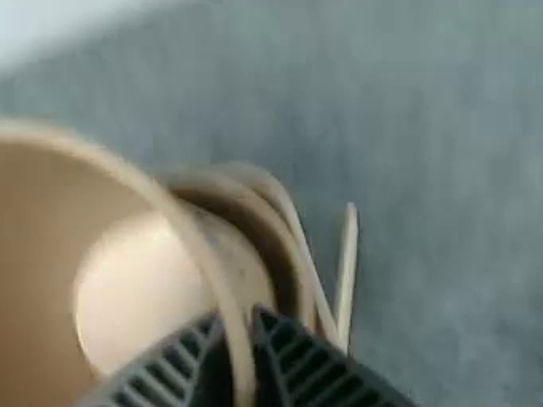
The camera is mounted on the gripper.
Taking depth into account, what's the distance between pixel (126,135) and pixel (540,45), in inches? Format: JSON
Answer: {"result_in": 9.3}
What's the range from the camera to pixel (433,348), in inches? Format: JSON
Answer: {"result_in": 13.5}
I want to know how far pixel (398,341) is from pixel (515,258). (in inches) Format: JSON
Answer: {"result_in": 2.9}
